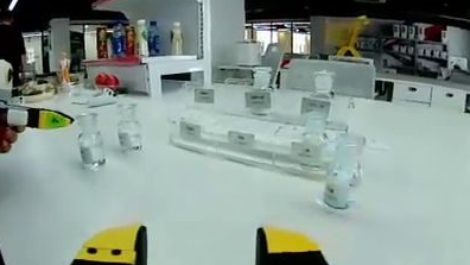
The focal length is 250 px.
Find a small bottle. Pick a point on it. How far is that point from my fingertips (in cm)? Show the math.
Where the fingertips would meet: pixel (225, 209), depth ≈ 12.8 cm
Small bottle: pixel (129, 130), depth ≈ 45.9 cm
Forward = object depth − fingertip depth = 45.9 − 12.8 = 33.1 cm
Right of the fingertips ≈ -15.3 cm
Down from the fingertips ≈ -1.3 cm
Straight-line distance = √(forward² + right² + down²) = √(33.1² + (-15.3)² + (-1.3)²) = 36.5 cm
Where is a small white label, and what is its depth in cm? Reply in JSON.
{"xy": [243, 139], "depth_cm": 41.5}
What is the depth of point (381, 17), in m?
4.374
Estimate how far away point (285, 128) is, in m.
0.399
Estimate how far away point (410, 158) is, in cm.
35.8
